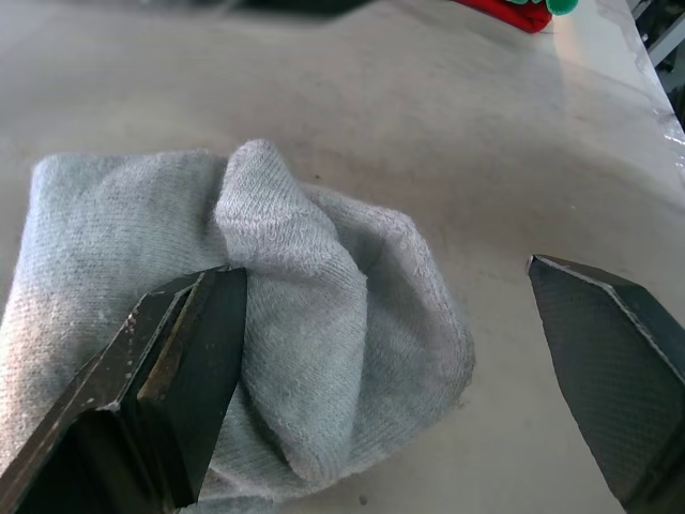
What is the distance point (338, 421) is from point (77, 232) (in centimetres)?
6.7

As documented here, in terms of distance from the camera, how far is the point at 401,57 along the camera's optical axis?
0.23m

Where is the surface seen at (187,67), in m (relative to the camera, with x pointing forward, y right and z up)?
(0.176, -0.065, 0.079)

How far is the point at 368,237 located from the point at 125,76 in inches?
5.05

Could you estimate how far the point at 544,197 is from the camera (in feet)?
0.64

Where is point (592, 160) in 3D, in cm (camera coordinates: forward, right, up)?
(22.8, 13.6, 5.2)

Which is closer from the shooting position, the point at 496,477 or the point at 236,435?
the point at 236,435

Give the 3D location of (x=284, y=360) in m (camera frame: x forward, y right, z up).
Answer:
(0.085, -0.012, -0.021)

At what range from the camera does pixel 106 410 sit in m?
0.06

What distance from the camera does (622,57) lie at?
330mm

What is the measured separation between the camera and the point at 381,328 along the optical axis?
0.327 feet

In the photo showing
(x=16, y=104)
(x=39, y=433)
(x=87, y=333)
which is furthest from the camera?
(x=16, y=104)

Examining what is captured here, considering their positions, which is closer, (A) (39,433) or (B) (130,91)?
(A) (39,433)

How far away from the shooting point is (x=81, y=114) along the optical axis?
14.6 centimetres

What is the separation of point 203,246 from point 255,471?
0.05 m

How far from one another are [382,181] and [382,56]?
0.312ft

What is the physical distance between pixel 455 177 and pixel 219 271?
0.430 feet

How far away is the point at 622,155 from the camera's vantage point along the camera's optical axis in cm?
24.1

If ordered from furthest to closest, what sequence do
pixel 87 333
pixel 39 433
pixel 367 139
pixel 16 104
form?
pixel 367 139 → pixel 16 104 → pixel 87 333 → pixel 39 433

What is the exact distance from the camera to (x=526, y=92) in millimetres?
251

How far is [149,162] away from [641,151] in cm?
27.5

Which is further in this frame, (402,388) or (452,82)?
(452,82)

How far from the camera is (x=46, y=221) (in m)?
0.09
